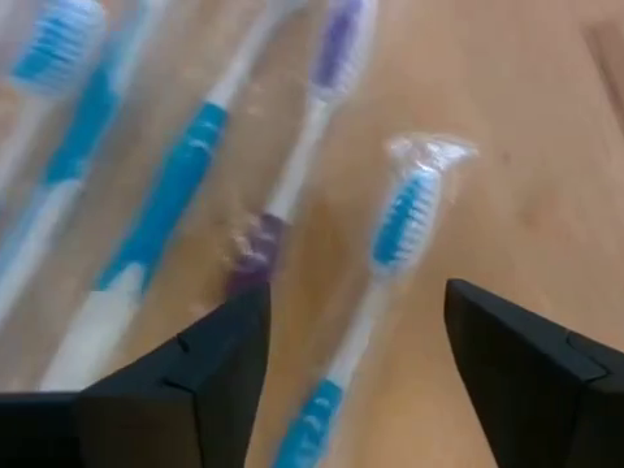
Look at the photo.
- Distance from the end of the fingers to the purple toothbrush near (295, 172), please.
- 4.3 centimeters
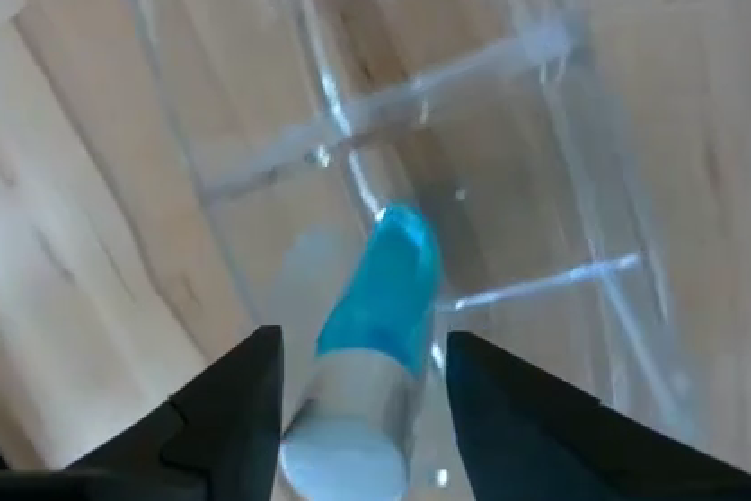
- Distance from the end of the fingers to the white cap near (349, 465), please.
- 2.9 centimeters
